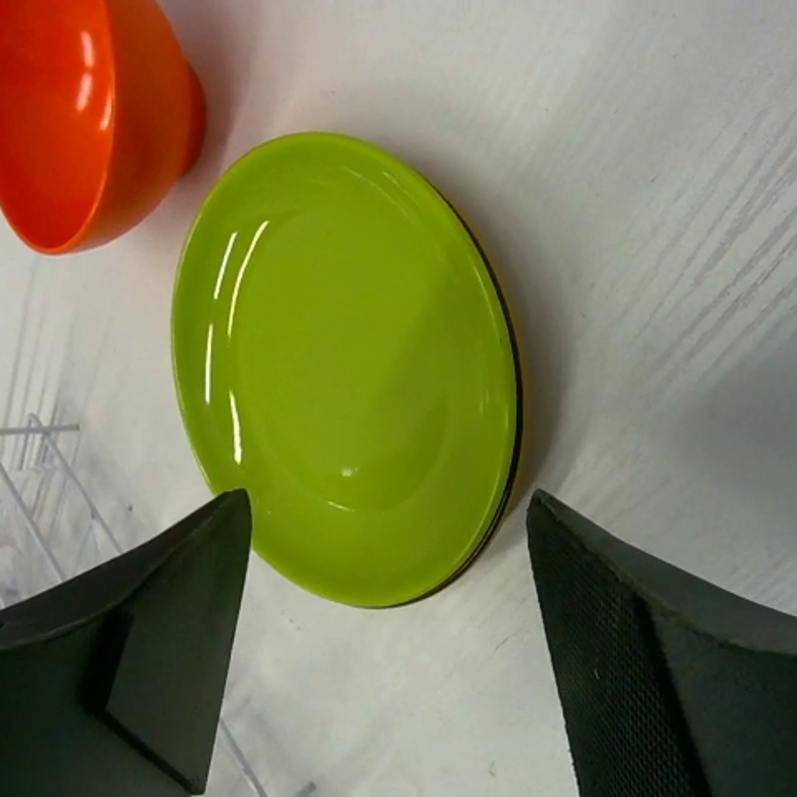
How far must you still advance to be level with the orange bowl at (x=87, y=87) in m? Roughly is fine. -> Around 0.18 m
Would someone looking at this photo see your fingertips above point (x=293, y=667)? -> Yes
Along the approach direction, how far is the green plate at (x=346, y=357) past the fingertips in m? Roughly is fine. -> Around 0.07 m
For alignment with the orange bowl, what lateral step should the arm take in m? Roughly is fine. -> Left: 0.12 m
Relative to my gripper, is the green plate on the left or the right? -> Left
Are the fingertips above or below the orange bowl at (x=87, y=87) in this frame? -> Below
